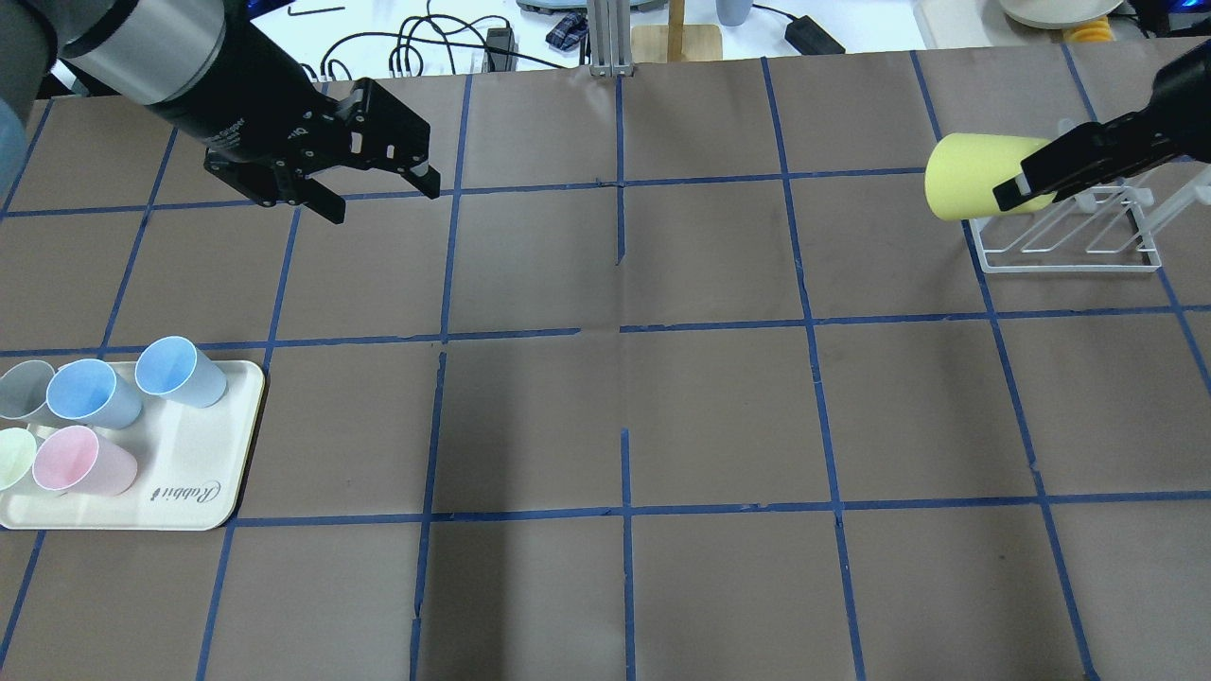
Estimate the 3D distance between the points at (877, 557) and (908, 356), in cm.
25.9
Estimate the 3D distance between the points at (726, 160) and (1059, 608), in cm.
69.7
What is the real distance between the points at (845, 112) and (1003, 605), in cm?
70.6
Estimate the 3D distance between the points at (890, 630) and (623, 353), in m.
0.44
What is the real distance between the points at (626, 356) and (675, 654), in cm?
35.7
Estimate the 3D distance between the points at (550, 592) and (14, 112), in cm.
64.2
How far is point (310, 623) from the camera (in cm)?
75.2
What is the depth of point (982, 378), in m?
0.83
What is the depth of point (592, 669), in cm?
71.7
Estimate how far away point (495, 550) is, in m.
0.78
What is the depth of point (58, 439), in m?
0.78
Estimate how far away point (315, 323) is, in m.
0.91
